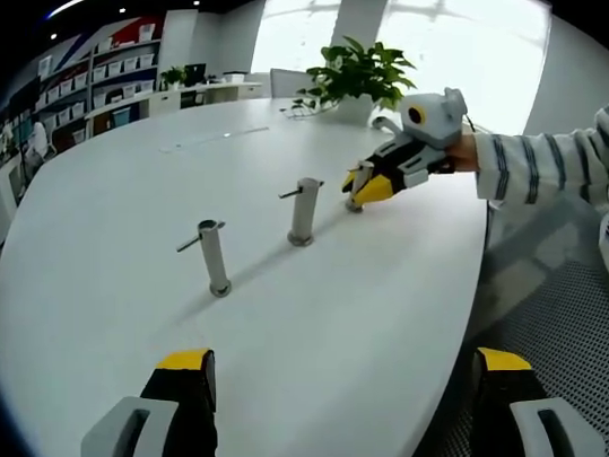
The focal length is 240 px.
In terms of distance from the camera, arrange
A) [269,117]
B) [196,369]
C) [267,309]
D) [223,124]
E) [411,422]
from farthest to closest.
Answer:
[269,117] → [223,124] → [267,309] → [411,422] → [196,369]

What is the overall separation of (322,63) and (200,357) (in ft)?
11.390

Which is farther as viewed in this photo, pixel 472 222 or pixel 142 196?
pixel 472 222

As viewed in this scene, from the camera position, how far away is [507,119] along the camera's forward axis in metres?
1.469

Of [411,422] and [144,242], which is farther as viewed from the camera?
[144,242]

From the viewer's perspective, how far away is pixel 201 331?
0.502 ft

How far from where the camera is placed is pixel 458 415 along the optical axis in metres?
0.109

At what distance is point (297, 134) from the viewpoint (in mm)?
585

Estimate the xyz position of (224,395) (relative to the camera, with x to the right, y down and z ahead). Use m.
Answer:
(-0.055, 0.102, 0.118)

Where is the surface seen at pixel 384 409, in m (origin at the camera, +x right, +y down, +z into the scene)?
(0.048, 0.118, 0.117)

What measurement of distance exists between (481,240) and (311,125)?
0.584 m

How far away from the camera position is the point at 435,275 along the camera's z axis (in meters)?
0.224

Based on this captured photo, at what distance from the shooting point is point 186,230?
24.0 centimetres

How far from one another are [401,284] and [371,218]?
0.365ft

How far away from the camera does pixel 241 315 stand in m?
0.169

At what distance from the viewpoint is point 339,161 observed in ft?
1.482

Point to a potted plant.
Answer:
(357, 73)

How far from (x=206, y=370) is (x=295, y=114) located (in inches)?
35.60
